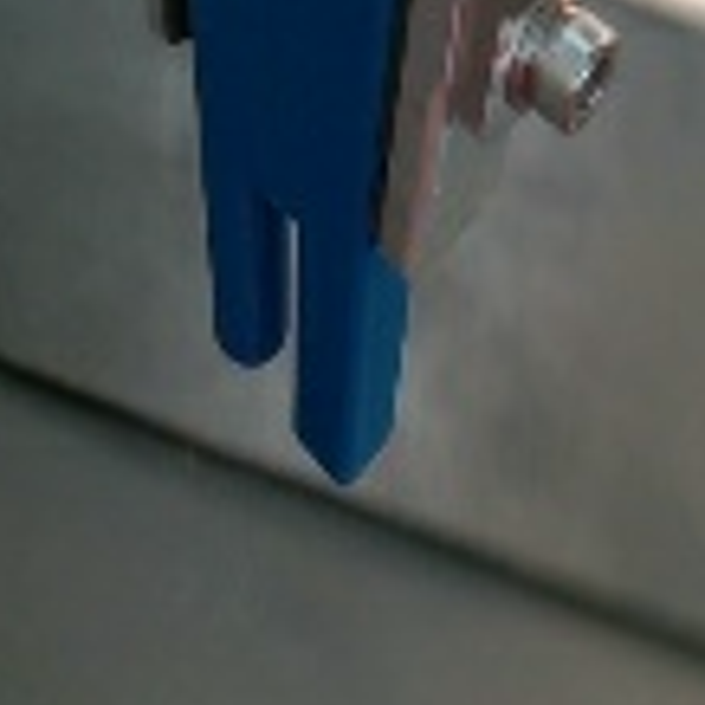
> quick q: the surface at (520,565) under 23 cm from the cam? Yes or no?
No.
